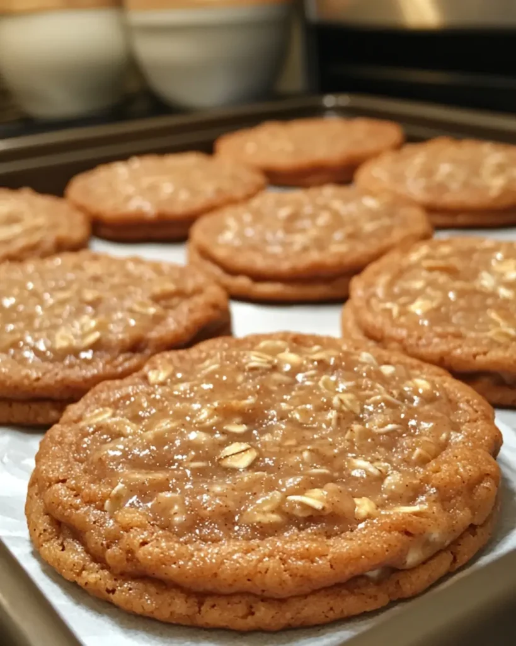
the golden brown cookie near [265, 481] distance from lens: 8.8 in
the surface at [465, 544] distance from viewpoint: 8.6 in
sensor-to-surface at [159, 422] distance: 9.6 in
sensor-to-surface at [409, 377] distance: 10.2 in
